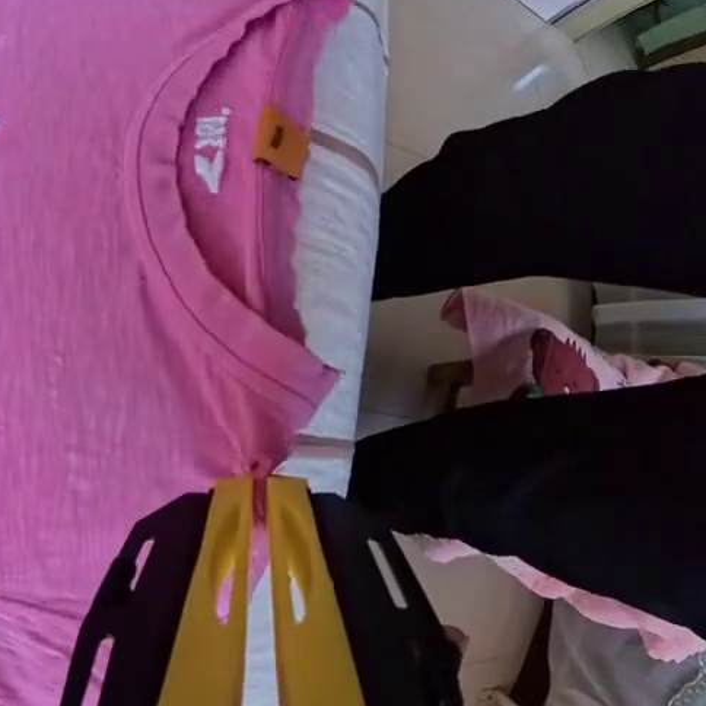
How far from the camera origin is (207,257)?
20.5 centimetres

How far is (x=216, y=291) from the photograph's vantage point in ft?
0.660

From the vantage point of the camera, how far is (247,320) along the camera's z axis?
0.205 meters

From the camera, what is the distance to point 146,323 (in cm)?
18.9

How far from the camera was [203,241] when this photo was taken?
20.5 cm

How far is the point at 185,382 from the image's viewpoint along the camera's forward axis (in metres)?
0.199

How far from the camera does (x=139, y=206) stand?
18.7 centimetres
